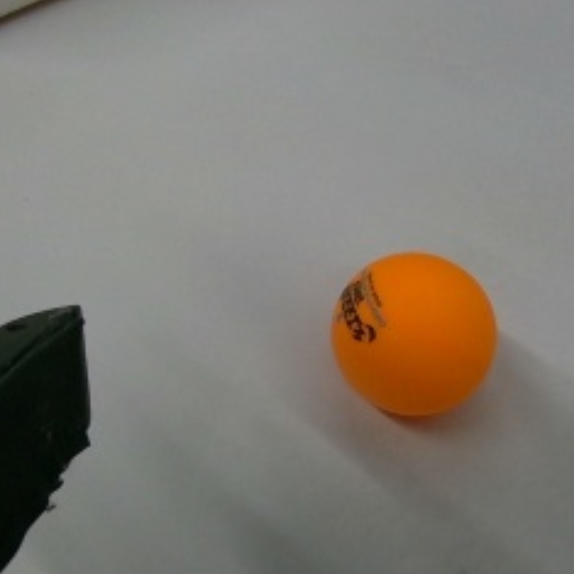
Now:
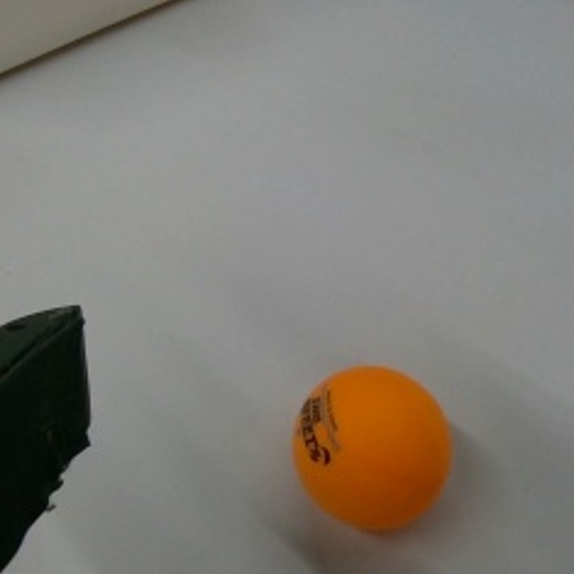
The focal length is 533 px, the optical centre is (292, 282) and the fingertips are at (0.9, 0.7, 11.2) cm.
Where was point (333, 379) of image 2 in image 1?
[374, 264]
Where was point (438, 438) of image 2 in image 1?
[485, 317]
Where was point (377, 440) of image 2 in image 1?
[424, 315]
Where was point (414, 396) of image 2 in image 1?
[460, 279]
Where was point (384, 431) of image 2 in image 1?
[431, 306]
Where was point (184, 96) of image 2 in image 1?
[193, 32]
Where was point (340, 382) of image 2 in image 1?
[382, 265]
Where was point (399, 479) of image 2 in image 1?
[448, 354]
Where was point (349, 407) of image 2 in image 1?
[393, 285]
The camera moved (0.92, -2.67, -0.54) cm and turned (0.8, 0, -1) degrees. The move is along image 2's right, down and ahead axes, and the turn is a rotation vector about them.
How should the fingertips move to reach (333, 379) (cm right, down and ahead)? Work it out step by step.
In image 1: (374, 264)
Lens distortion: small
With the camera's turn undone = (374, 264) rotated by (-0.8, 0, 1) degrees = (374, 273)
Disparity in y = 273 - 379 = -106 px
Pixels from centre = 273 - 282 = -9 px
Depth = (focal length * move down - pixels from centre * move ahead) / disparity = (533 * (-2.67) - (-9) * (-0.54)) / (-106) = (-1423.11 - 4.86) / (-106) = -1427.97 / (-106) = 13.5 cm
Right of the camera = (x - centre x) * depth / focal length = (333 - 292) * 13.5 / 533 = 1.0 cm
Down from the camera = (y - centre y) * depth / focal length = (379 - 282) * 13.5 / 533 = 2.5 cm
From the fingertips = (right, down, depth) - fingertips = (1.0, 2.5, 13.5) - (0.9, 0.7, 11.2) = (0.1, 1.8, 2.3) cm
Between the fingers? no
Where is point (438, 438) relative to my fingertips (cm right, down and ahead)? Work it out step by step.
In image 1: (485, 317)
Lens distortion: small
With the camera's turn undone = (485, 317) rotated by (-0.8, 0, 1) degrees = (484, 328)
Disparity in y = 328 - 438 = -110 px
Pixels from centre = 328 - 282 = 46 px
Depth = (focal length * move down - pixels from centre * move ahead) / disparity = (533 * (-2.67) - 46 * (-0.54)) / (-110) = (-1423.11 - (-24.84)) / (-110) = -1398.27 / (-110) = 12.7 cm
Right of the camera = (x - centre x) * depth / focal length = (438 - 292) * 12.7 / 533 = 3.5 cm
Down from the camera = (y - centre y) * depth / focal length = (438 - 282) * 12.7 / 533 = 3.7 cm
From the fingertips = (right, down, depth) - fingertips = (3.5, 3.7, 12.7) - (0.9, 0.7, 11.2) = (2.6, 3.0, 1.5) cm
Between the fingers? no
